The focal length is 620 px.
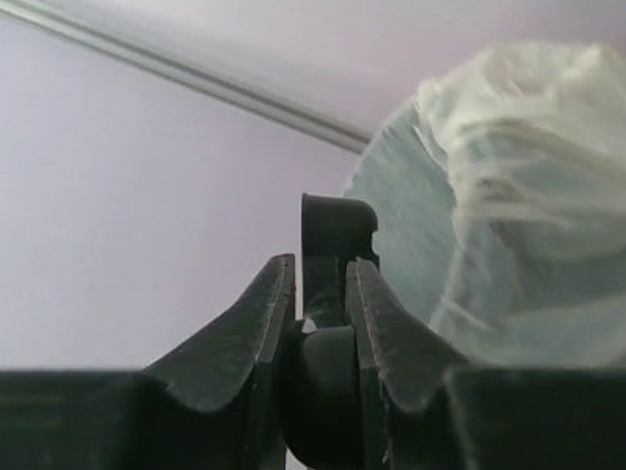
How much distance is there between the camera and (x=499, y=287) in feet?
0.96

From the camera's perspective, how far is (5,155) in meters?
0.76

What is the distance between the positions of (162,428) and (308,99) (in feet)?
2.60

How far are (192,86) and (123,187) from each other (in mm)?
162

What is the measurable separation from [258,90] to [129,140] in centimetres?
18.1

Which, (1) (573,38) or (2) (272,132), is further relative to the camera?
(2) (272,132)

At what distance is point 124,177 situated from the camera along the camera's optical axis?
0.79 meters

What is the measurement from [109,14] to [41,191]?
9.18 inches

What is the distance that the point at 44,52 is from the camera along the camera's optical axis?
30.63 inches

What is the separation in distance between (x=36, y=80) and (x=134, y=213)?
0.681ft

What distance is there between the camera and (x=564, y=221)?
0.30 m

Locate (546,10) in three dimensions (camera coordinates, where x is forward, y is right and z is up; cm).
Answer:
(48.9, 19.2, 18.5)

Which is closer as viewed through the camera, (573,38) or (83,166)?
(573,38)

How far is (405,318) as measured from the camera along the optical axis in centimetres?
10.3

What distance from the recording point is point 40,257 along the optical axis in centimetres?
75.6

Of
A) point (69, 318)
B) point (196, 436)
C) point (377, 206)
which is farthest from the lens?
point (69, 318)

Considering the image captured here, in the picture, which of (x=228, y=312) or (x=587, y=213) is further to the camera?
(x=587, y=213)

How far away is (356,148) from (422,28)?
0.31 metres

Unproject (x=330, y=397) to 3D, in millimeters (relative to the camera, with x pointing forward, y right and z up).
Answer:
(100, 3, -26)

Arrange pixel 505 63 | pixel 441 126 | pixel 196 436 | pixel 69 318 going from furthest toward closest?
pixel 69 318, pixel 441 126, pixel 505 63, pixel 196 436

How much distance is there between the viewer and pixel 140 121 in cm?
80.2

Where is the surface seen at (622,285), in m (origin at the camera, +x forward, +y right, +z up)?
(0.314, 0.160, -0.026)

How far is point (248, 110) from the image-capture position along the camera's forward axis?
839 mm
